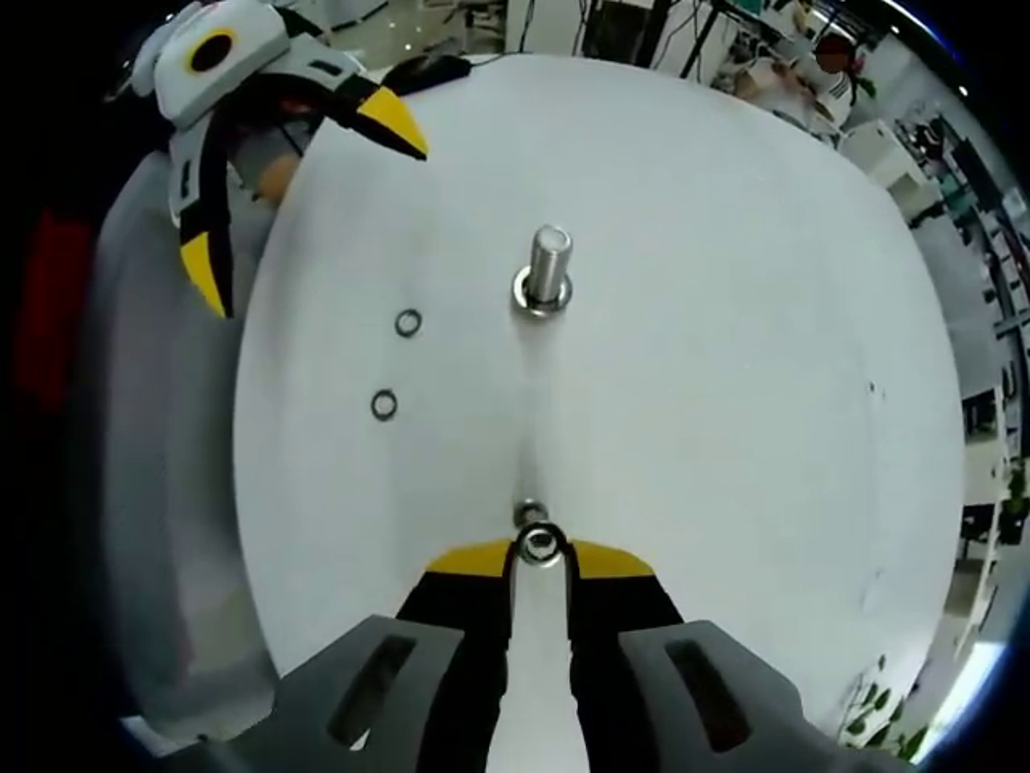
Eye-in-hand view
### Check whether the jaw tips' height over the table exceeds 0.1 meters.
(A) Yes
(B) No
(B) No

